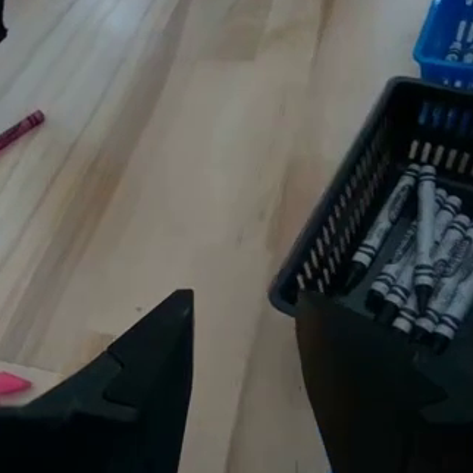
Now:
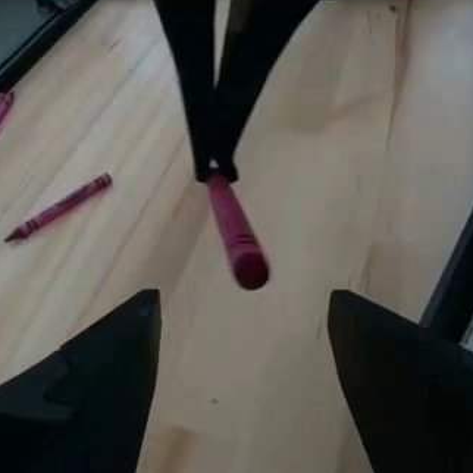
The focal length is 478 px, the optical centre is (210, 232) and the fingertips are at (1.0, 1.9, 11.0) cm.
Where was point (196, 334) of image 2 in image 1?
[122, 249]
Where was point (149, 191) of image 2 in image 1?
[81, 124]
